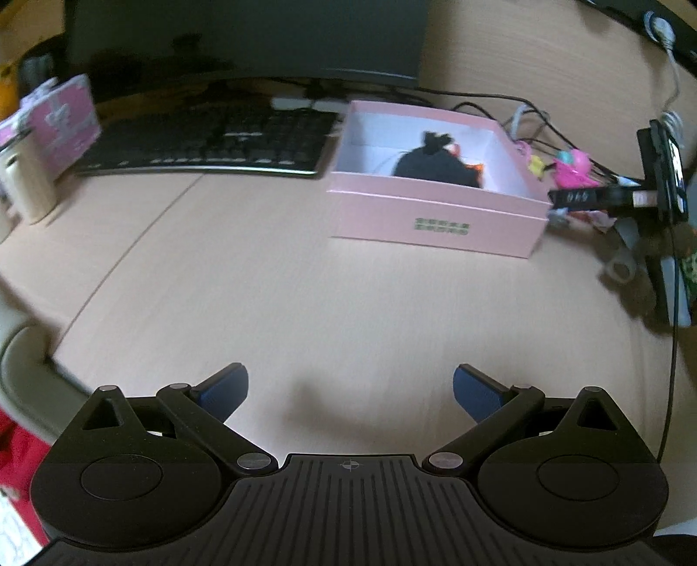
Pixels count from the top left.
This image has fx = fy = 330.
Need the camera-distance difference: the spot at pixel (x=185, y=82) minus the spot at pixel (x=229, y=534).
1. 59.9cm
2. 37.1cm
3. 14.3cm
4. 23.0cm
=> 2
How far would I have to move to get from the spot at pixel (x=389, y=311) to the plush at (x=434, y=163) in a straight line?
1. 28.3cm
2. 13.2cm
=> 2
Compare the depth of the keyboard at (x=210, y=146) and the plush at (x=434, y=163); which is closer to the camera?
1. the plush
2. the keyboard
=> 1
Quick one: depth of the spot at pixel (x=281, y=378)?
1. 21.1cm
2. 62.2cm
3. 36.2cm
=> 1
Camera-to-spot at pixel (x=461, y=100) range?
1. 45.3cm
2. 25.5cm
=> 1
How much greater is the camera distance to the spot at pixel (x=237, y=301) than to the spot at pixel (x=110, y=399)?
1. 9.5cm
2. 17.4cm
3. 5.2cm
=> 2
